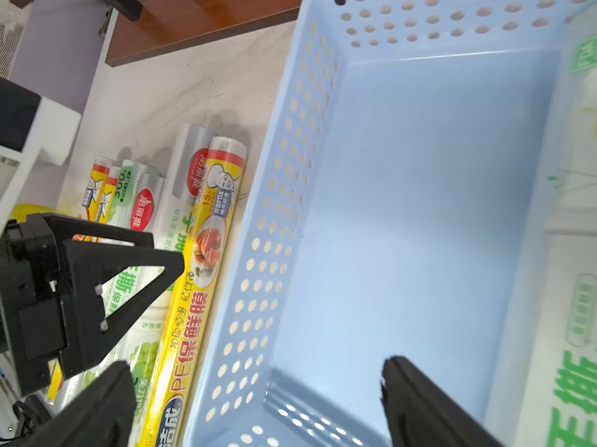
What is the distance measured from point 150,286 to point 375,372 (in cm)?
17.5

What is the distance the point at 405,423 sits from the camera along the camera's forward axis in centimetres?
9.0

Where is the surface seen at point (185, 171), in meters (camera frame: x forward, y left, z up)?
(0.308, 0.126, 0.054)

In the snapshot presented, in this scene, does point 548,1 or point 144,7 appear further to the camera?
point 144,7

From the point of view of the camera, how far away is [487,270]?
0.22 m

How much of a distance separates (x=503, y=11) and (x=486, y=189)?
0.10m

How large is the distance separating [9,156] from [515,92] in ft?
1.05

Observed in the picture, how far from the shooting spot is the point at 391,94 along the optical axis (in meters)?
0.26

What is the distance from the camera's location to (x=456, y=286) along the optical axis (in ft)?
0.73

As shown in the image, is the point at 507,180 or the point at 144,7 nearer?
the point at 507,180

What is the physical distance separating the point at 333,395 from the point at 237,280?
119 mm

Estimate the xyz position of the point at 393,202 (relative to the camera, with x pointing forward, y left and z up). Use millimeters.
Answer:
(248, -73, 17)

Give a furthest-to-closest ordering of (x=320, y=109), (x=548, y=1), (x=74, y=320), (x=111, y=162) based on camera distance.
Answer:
1. (x=111, y=162)
2. (x=320, y=109)
3. (x=548, y=1)
4. (x=74, y=320)

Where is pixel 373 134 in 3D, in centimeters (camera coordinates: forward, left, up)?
(26.4, -6.3, 7.3)

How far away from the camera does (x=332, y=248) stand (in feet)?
0.87

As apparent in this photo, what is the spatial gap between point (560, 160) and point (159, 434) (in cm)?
36.1

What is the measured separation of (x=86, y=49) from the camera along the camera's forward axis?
598 millimetres

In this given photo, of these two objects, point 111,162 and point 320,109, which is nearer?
point 320,109

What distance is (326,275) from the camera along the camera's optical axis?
263mm

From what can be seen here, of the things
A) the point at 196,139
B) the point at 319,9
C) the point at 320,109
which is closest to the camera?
the point at 319,9

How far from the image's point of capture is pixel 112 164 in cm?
40.1

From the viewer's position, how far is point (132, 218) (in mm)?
326

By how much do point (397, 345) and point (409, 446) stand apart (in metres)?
0.15
